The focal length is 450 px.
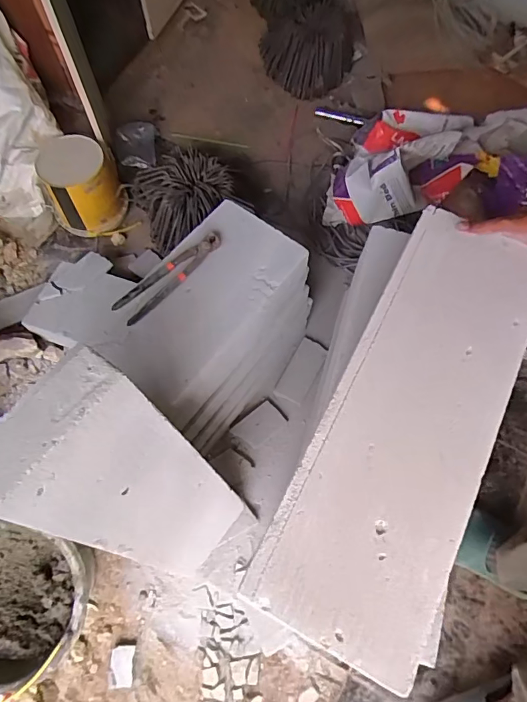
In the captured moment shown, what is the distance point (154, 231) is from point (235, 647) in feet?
3.317

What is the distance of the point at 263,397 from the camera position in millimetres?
1099

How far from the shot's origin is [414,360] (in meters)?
0.598

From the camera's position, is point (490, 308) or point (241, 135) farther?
point (241, 135)

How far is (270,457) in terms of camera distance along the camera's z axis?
40.88 inches

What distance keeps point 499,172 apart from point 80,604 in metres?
1.403

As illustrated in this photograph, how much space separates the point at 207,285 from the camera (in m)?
0.792

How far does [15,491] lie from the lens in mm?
447

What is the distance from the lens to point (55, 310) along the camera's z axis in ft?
3.582

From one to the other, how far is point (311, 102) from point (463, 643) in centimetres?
152.5

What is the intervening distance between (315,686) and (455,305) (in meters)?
0.802

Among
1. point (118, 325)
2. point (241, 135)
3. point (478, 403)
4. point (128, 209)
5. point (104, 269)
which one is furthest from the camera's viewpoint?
point (241, 135)

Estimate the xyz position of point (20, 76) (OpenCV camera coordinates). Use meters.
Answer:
(-0.644, -0.730, 1.201)

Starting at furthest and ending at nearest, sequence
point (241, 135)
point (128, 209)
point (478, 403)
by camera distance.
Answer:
point (241, 135)
point (128, 209)
point (478, 403)

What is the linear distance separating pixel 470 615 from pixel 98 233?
4.237 feet

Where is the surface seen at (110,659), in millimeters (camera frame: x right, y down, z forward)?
(-317, 641, 939)

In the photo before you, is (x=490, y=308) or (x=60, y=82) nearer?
(x=490, y=308)

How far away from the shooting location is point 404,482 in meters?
0.542

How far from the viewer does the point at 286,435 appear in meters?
1.061

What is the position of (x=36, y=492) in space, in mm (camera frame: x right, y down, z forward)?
(-235, 148, 470)

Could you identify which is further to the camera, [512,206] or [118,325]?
[512,206]

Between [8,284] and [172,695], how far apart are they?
105.0 centimetres

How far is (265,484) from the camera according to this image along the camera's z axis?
1.022 metres
